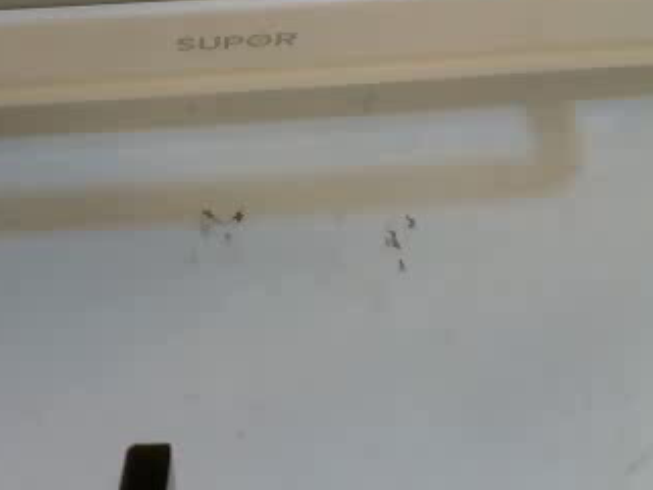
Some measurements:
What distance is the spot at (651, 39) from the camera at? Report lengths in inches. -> around 17.9 inches
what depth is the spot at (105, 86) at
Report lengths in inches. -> around 17.3 inches
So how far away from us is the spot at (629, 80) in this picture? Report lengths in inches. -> around 20.4 inches
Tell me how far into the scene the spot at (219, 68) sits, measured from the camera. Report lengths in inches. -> around 17.3 inches
